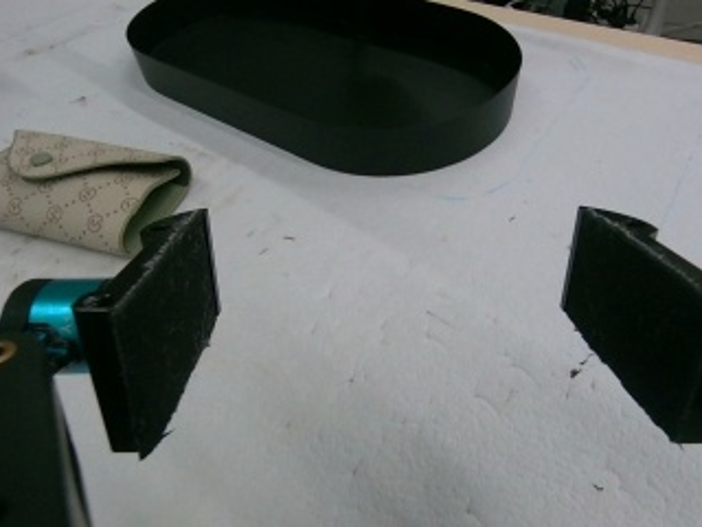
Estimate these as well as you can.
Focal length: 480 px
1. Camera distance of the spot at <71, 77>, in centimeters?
About 37 centimeters from the camera.
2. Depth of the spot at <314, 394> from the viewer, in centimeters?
Estimated at 17 centimeters.
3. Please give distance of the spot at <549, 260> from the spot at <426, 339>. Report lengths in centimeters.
It's about 7 centimeters.
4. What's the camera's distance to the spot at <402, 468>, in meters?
Close to 0.15 meters.
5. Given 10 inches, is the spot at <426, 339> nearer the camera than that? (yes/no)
Yes
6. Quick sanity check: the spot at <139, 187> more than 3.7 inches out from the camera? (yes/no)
Yes
